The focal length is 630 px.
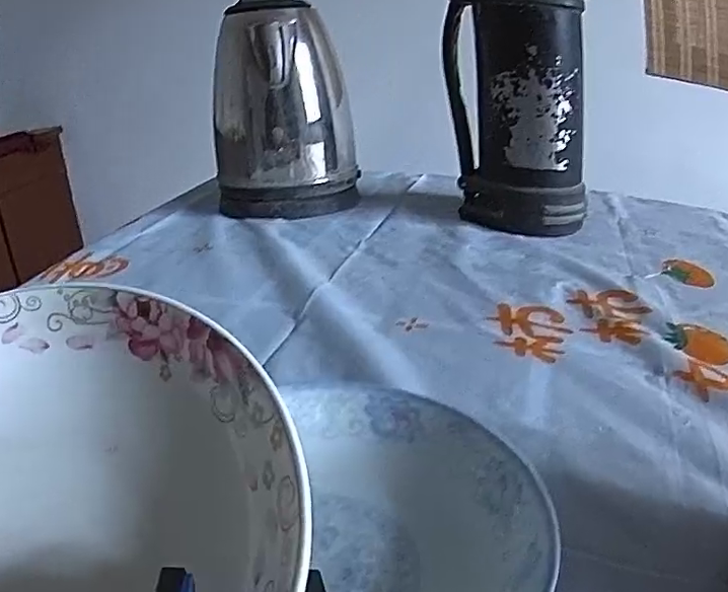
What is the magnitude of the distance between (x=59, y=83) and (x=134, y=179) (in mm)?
533

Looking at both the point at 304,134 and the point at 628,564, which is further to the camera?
the point at 304,134

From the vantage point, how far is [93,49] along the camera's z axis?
82.94 inches

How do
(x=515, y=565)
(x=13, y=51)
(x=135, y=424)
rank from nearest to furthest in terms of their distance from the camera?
(x=135, y=424), (x=515, y=565), (x=13, y=51)

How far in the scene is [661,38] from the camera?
5.148 feet

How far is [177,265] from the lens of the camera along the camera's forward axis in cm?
53.9

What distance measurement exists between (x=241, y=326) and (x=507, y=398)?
0.18m

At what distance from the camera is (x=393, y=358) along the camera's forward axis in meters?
0.37

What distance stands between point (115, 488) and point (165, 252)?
1.495 ft

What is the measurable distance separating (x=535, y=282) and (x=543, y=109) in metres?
0.18

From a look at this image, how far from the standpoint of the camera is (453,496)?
0.25m

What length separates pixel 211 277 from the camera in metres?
0.51

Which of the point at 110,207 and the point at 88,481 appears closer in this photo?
the point at 88,481

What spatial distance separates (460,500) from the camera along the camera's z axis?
0.796 feet

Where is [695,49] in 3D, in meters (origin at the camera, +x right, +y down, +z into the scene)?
(0.990, -0.758, 1.544)

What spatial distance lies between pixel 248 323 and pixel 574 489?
24.5 centimetres

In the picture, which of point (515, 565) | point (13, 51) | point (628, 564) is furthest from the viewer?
point (13, 51)

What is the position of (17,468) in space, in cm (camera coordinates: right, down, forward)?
(-9.5, 4.6, 14.8)

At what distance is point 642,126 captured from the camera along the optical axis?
166.9 cm

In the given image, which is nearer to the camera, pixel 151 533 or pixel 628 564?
pixel 151 533

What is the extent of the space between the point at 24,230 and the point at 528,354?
2.29 metres

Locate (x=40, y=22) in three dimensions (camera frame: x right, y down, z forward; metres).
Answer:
(-1.211, -1.182, 2.120)

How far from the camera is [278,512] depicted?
0.12 meters
